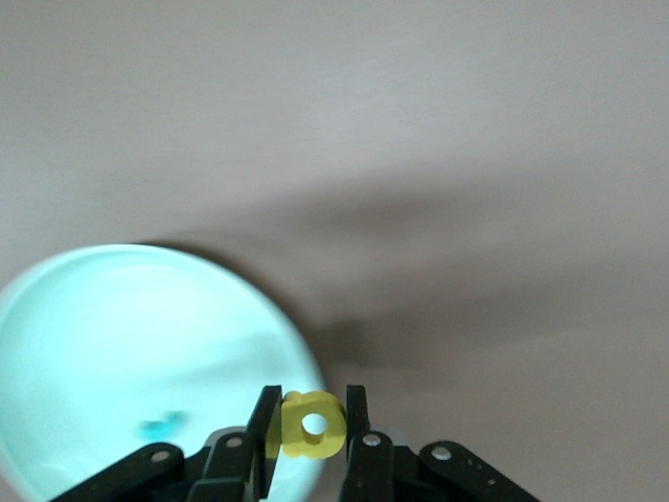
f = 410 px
1. How far off is pixel <95, 158> from the green plate near <106, 345>?
A: 0.06 m
B: 0.11 m
C: 0.20 m
D: 0.03 m
B
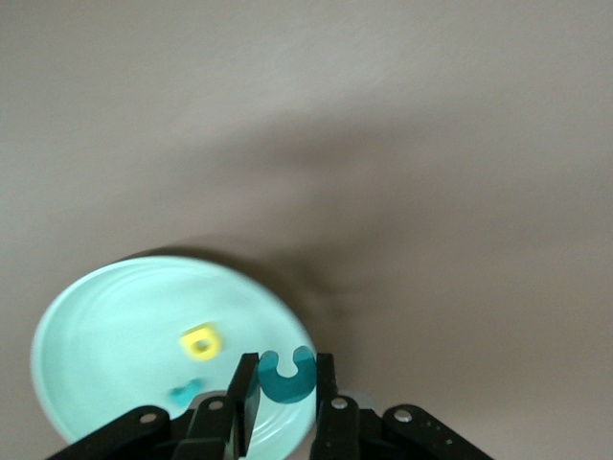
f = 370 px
2. How far off is the green plate near <105, 316> from pixel <411, 220>?
A: 0.13 m
B: 0.22 m
B
